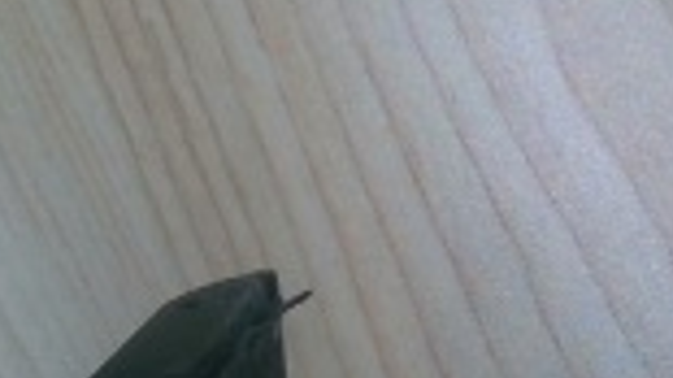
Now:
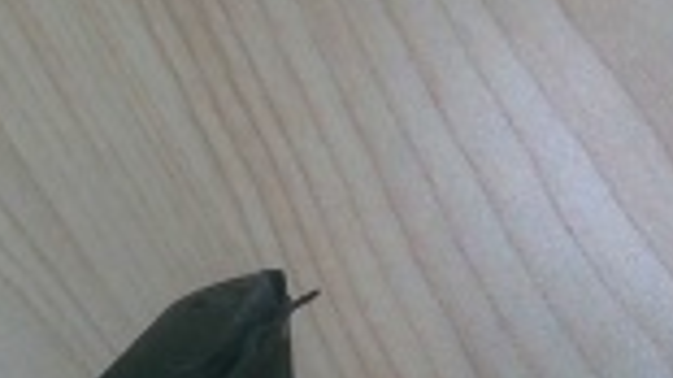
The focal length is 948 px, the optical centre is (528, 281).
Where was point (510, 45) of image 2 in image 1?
[503, 117]
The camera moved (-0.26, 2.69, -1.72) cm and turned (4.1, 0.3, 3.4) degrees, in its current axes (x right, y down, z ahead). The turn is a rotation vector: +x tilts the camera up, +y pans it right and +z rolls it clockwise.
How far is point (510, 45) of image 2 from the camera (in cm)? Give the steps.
Match in image 1: (503, 117)
Lens distortion: small
Corrected for the turn = (503, 117) rotated by (-4.1, -0.3, -3.4) degrees = (491, 188)
Parallax in y = 188 - 45 = 143 px
Pixels from centre = 188 - 281 = -93 px
Depth = (focal length * move down - pixels from centre * move ahead) / parallax = (948 * 2.69 - (-93) * (-1.72)) / 143 = (2550.12 - 159.96) / 143 = 2390.16 / 143 = 16.7 cm
